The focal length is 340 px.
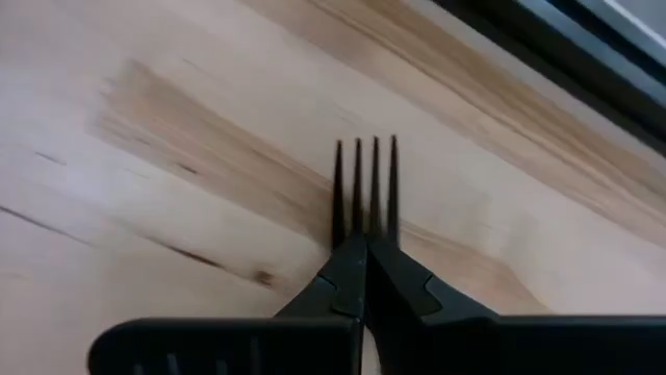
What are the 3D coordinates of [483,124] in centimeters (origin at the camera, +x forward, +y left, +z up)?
(12.8, -5.6, 2.5)

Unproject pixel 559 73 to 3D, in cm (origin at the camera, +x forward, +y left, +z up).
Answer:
(13.1, -8.8, 4.6)

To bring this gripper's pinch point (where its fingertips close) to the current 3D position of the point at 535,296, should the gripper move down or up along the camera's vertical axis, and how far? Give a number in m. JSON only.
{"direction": "down", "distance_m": 0.023}

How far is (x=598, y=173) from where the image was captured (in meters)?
0.140

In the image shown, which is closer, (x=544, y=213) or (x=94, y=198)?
(x=94, y=198)

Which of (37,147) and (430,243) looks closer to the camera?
(37,147)

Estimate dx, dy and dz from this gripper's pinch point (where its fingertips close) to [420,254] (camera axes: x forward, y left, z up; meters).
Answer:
(0.012, -0.021, -0.004)

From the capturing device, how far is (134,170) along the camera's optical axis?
0.101 m

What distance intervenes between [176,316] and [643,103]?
0.620 ft

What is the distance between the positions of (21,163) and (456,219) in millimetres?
139

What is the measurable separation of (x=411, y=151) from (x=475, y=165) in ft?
0.086

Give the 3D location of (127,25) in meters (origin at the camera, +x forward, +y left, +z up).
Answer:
(0.101, 0.063, 0.050)

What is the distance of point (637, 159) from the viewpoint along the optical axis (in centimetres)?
14.4

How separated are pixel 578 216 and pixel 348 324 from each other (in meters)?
0.142

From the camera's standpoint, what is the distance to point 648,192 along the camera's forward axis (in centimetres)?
14.6

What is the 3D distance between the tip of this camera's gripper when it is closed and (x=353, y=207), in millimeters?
15

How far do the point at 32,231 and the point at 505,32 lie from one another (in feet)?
0.554

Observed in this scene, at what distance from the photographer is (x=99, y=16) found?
0.099m

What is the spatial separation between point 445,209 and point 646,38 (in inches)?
3.98

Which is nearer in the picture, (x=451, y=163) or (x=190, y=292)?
(x=190, y=292)

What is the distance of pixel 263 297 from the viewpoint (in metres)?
0.109

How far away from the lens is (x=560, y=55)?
127 millimetres

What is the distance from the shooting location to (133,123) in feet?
0.331

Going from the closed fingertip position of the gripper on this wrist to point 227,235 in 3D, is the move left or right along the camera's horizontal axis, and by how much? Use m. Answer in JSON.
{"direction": "left", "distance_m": 0.044}

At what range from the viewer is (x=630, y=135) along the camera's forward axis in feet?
0.468
